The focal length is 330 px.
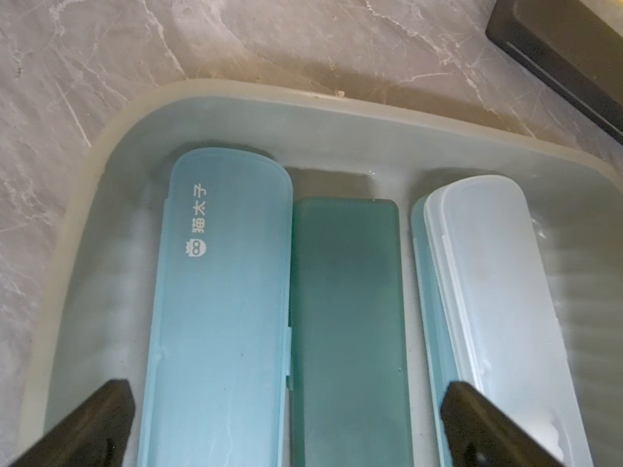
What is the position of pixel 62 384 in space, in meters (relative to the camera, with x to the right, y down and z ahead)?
(-0.102, 0.058, 0.128)

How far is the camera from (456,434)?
0.096 m

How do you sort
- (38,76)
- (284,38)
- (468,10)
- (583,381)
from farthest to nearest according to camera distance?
1. (468,10)
2. (583,381)
3. (284,38)
4. (38,76)

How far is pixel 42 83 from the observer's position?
178mm

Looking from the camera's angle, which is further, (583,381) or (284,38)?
(583,381)

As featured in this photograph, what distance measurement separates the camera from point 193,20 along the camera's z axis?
0.213m

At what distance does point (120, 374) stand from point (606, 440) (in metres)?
0.330

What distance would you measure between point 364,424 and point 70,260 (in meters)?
0.174

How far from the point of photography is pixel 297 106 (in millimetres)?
166

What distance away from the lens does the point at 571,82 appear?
1.039 feet

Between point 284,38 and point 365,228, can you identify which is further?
point 284,38

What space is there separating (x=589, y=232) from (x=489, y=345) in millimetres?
125

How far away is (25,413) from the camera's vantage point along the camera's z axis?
117 millimetres

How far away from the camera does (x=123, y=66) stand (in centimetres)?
19.5

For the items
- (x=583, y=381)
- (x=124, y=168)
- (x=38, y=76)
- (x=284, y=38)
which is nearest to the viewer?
(x=124, y=168)

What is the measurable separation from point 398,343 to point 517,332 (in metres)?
0.085

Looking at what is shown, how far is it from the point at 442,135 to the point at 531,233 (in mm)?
102

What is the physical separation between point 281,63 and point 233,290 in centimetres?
15.6

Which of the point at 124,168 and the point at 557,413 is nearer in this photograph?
the point at 124,168

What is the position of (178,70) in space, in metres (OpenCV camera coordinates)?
(-0.090, -0.102, 0.207)

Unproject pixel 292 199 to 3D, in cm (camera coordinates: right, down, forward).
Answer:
(-1.2, -2.0, 20.3)

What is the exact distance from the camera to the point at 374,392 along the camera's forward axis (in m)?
0.203

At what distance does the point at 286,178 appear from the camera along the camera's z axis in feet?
0.664
